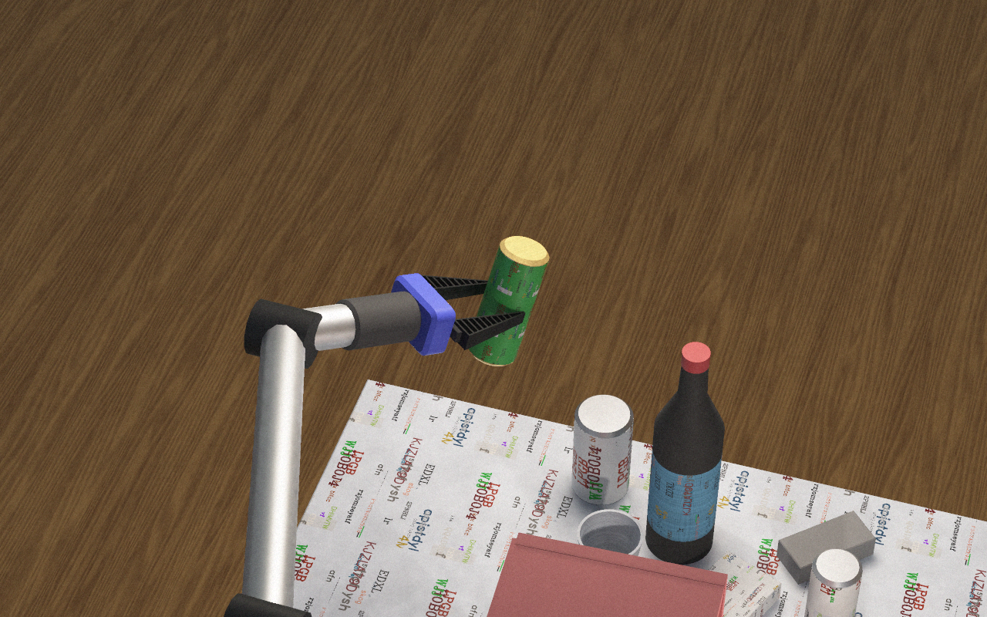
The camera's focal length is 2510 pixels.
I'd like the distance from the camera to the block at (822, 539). 9.2 feet
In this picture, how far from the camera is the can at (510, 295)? 8.4 feet
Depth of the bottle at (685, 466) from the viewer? 8.8 feet
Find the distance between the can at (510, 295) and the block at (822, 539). 1.6 feet
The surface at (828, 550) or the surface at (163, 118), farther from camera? The surface at (163, 118)
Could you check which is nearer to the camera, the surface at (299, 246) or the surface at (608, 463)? The surface at (608, 463)
